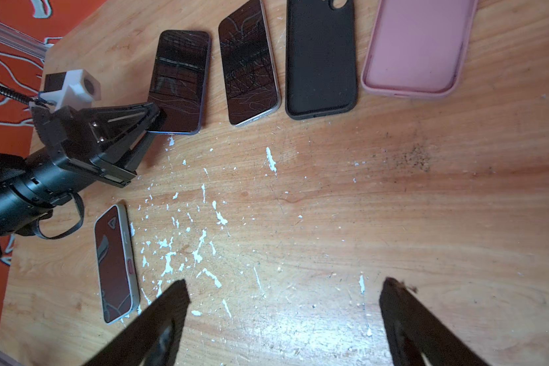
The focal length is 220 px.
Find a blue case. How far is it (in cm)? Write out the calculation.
Location: (181, 81)
Edges: (172, 134), (185, 30)
Span in the image = sqrt((185 - 172)^2 + (134 - 30)^2) = 105 px
True span: about 14.7 cm
Distance from the camera = focal length * true span / span in the image = 220 * 14.7 / 105 = 30.8 cm
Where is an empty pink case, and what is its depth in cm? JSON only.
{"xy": [421, 33], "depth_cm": 19.0}
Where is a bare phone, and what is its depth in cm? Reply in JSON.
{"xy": [248, 60], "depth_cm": 27.0}
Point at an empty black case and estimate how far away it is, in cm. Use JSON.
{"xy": [320, 57], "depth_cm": 22.9}
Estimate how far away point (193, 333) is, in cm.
25.6
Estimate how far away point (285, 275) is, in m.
0.217
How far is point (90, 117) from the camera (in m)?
0.248
